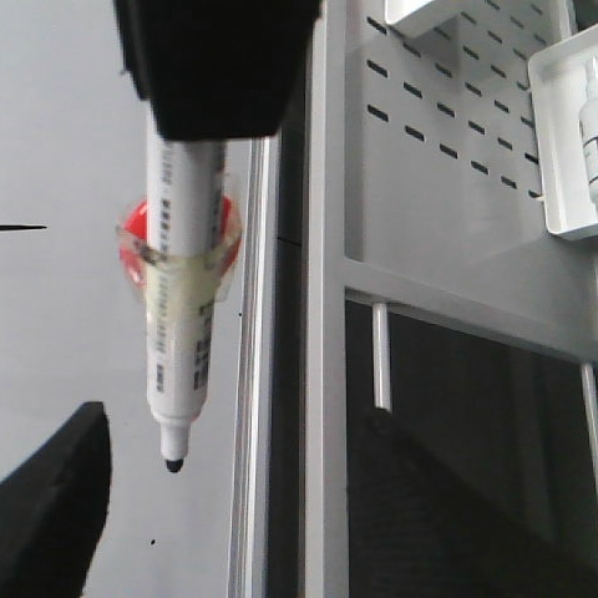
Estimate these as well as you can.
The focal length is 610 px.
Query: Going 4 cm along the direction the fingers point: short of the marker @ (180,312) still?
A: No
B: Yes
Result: A
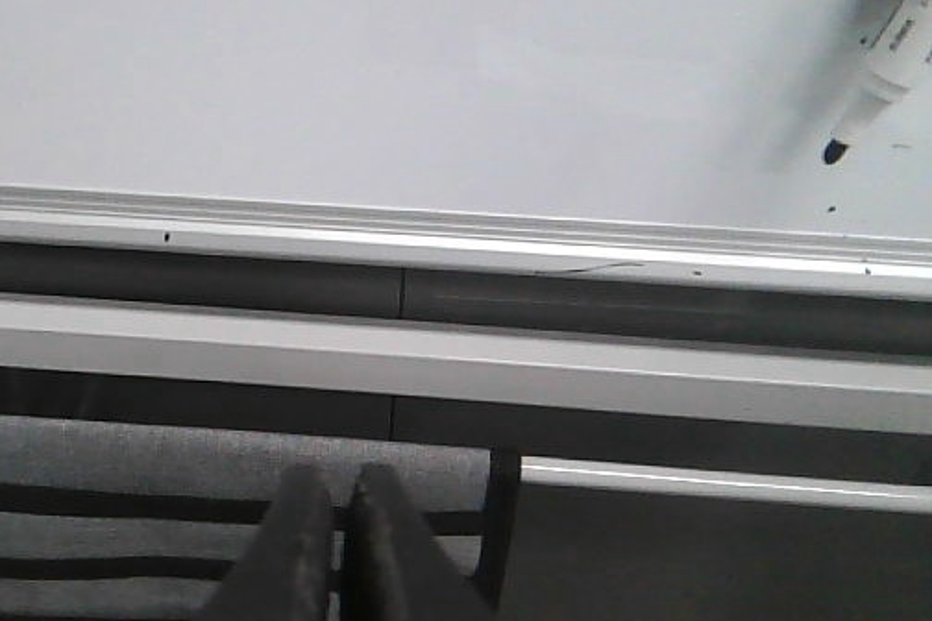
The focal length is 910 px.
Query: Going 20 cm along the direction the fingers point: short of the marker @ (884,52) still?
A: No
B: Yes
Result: A
